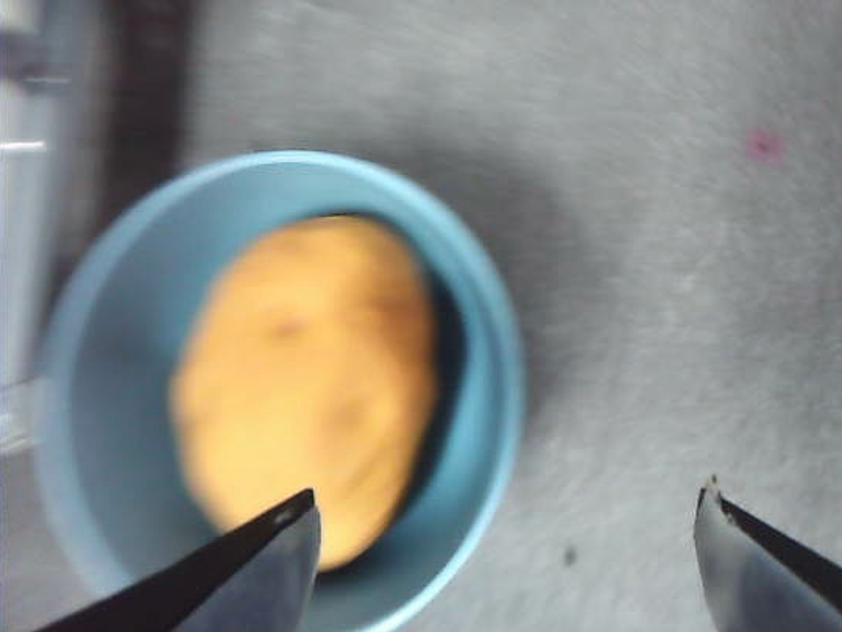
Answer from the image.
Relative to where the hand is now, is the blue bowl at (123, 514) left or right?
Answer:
left
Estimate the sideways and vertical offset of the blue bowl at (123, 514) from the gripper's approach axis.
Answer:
102 millimeters to the left and 30 millimeters down
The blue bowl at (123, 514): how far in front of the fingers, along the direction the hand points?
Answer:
around 46 millimeters
